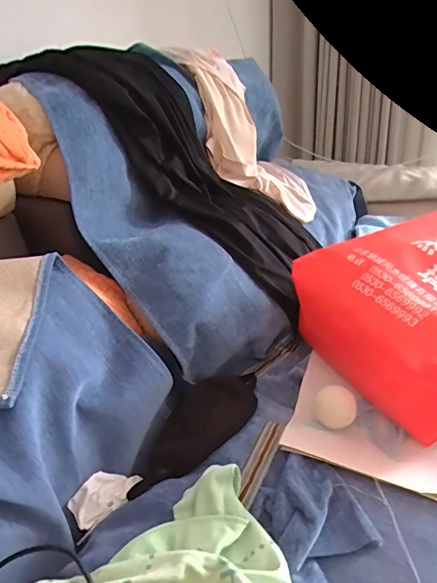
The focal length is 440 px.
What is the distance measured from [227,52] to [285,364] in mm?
1292

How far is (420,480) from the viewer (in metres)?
0.50

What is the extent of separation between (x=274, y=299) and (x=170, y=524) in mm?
403

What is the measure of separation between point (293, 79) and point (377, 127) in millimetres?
433

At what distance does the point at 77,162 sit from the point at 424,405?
618 mm

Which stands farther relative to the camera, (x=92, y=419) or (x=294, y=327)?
(x=294, y=327)

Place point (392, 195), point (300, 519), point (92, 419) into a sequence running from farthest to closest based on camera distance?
point (392, 195), point (92, 419), point (300, 519)

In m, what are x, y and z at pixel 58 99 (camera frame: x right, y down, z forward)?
(-0.270, -0.324, 0.742)

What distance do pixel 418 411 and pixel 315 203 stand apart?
0.61m

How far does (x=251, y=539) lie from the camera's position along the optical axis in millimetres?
445

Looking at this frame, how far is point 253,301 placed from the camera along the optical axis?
737 millimetres

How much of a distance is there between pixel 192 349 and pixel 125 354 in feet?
0.34

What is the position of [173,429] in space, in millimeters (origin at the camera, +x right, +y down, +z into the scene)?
(-61, 185, 591)

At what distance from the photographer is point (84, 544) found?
0.51 metres

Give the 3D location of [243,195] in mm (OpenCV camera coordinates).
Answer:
(53, -199, 917)

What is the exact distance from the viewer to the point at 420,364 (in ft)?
1.66

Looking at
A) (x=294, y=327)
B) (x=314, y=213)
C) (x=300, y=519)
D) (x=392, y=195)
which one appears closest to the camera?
(x=300, y=519)

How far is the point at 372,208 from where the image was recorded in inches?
48.52

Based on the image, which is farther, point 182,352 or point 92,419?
point 182,352

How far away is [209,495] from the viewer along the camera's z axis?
0.48m

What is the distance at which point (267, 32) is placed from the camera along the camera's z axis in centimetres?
177.5

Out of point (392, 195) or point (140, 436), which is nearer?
point (140, 436)

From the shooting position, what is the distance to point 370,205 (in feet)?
4.06
